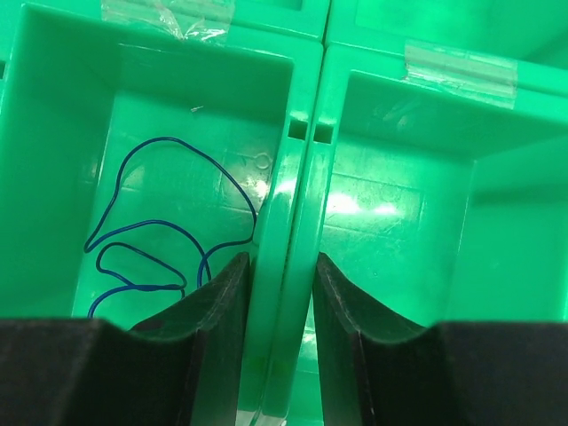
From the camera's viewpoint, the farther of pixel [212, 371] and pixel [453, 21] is pixel [453, 21].
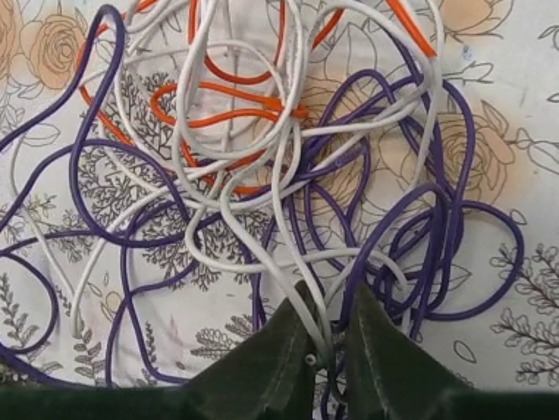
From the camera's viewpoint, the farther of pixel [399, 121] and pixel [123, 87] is pixel [123, 87].
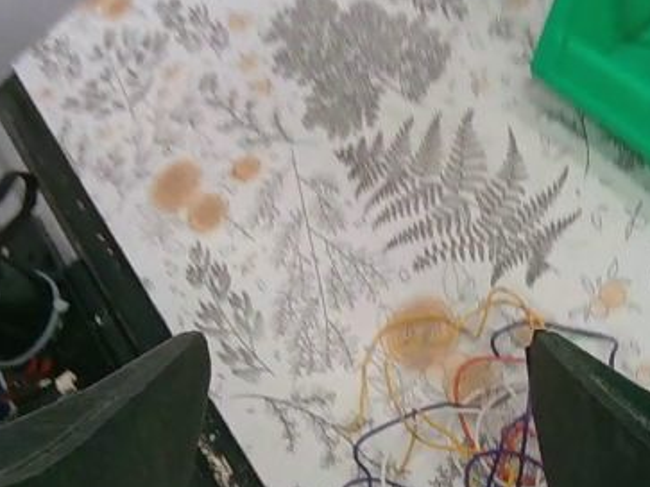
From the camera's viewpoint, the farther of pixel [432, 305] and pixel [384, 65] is pixel [384, 65].
